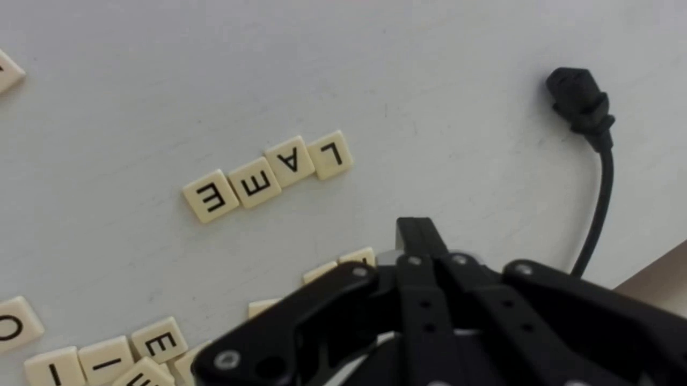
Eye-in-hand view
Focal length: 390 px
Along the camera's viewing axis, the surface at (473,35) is 20.7 cm out.
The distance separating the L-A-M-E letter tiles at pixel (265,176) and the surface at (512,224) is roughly 15.6 cm.
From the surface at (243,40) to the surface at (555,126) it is 18.7 cm.
